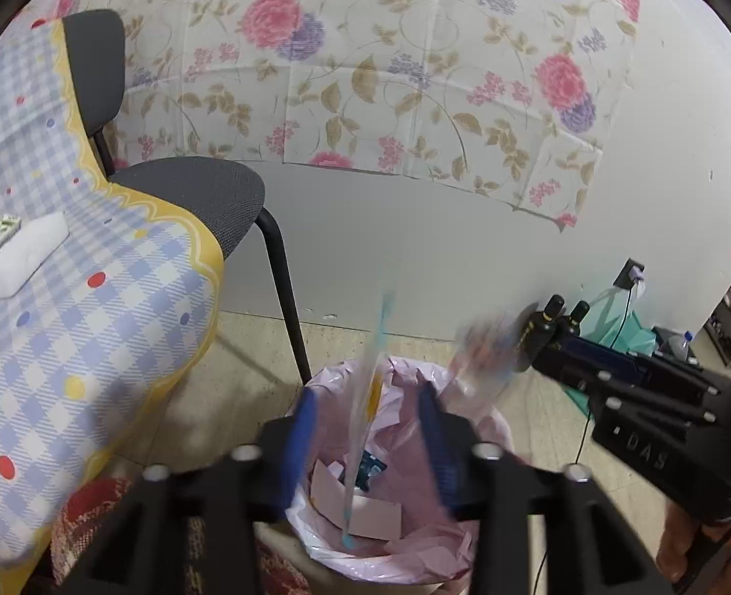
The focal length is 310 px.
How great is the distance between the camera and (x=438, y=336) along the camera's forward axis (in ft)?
2.58

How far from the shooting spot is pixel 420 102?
1.412ft

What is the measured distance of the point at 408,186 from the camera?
1.752 ft

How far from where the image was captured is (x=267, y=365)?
0.67m

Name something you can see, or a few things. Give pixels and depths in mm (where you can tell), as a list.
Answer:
- mango snack wrapper (352, 473)
- white block (21, 257)
- grey chair (202, 192): 255 mm
- pink-lined bin (407, 554)
- blue checked cloth (92, 333)

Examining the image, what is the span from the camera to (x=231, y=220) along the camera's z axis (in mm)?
242

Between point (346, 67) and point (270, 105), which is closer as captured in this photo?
point (346, 67)

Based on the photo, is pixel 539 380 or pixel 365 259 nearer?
pixel 365 259

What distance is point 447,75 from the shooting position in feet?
1.29

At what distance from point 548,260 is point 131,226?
0.73 meters

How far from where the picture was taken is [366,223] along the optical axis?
589mm

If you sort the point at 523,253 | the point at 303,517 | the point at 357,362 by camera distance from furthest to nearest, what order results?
the point at 523,253, the point at 357,362, the point at 303,517

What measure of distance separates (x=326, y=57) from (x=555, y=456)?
0.94 meters

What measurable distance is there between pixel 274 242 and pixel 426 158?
32.7 centimetres

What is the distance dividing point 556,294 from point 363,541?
652 mm

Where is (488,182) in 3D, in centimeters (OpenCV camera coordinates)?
(22.6, -21.6, 51.2)

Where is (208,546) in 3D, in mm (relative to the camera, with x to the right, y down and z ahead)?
(-31, 48, 40)

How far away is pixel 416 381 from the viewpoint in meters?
0.38
